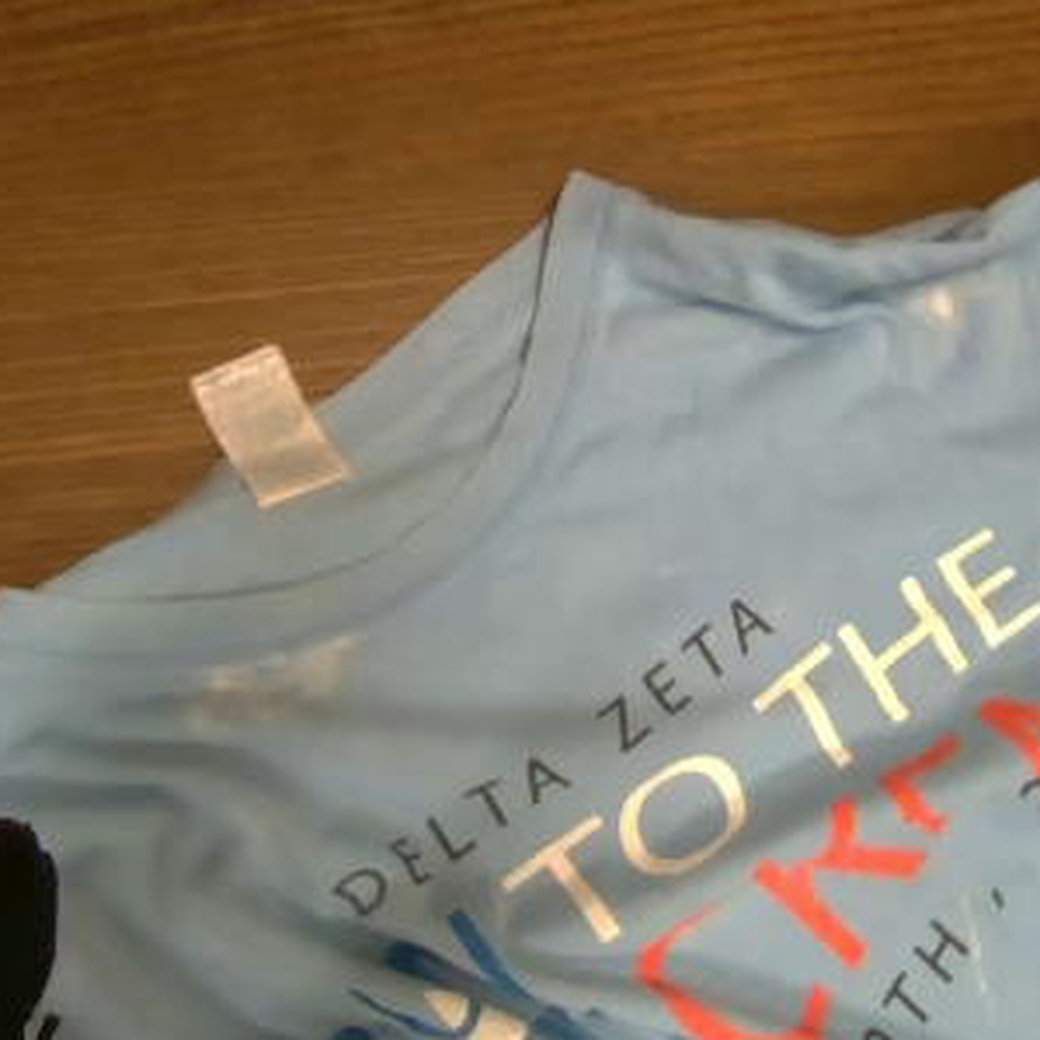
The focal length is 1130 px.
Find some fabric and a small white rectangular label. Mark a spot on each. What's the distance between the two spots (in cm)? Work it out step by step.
Fabric: pixel (603, 766), depth: about 31.9 cm
Small white rectangular label: pixel (248, 394), depth: about 32.5 cm
Difference in the image plane: about 14.7 cm
Depth difference = 32.5 - 31.9 = 0.6 cm
Distance = sqrt(difference in the image plane^2 + depth difference^2) = sqrt(14.7^2 + 0.6^2) = 14.7 cm
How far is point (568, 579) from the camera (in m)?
0.327
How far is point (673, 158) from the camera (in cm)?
36.4
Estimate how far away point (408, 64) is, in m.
0.355
